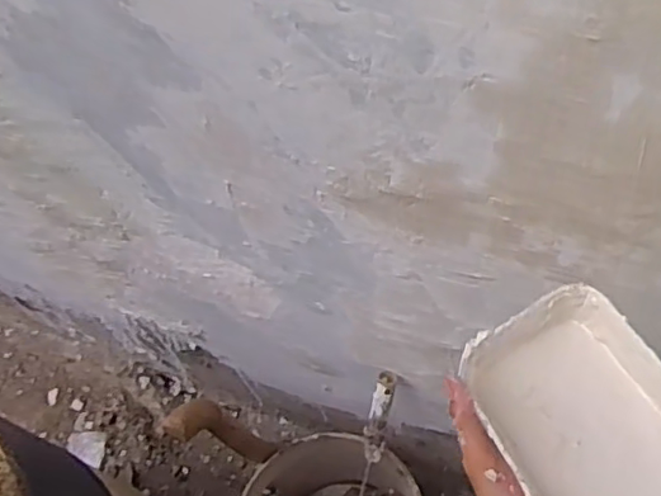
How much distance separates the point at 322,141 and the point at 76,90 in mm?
273

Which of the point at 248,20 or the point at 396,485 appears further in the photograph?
the point at 396,485

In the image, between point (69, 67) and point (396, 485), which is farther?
point (396, 485)

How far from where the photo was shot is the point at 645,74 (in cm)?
44.3

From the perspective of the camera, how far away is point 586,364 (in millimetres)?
483

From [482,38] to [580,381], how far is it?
0.239 metres

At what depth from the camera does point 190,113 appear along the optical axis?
70.2cm

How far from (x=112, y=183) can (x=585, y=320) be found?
2.026 ft

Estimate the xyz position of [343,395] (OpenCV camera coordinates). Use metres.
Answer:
(0.028, 0.264, 1.285)

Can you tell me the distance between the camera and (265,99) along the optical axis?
632 mm

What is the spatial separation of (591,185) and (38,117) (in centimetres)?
59.7

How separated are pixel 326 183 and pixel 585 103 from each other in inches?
11.33

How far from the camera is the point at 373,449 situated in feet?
3.795

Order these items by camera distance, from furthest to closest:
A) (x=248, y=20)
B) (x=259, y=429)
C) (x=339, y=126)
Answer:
(x=259, y=429) → (x=339, y=126) → (x=248, y=20)

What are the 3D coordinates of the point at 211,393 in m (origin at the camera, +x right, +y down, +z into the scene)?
(-0.266, 0.339, 1.693)

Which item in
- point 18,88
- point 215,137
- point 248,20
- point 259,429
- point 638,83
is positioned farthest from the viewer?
point 259,429

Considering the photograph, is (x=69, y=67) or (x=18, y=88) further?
(x=18, y=88)

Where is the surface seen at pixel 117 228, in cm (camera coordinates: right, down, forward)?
(-28.5, -2.3, 102.9)

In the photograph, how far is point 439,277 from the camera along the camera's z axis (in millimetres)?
797

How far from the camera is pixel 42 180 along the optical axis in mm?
976

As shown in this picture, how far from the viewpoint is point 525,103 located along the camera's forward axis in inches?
19.95

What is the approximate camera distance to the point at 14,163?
958mm

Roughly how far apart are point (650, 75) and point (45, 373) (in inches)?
66.67
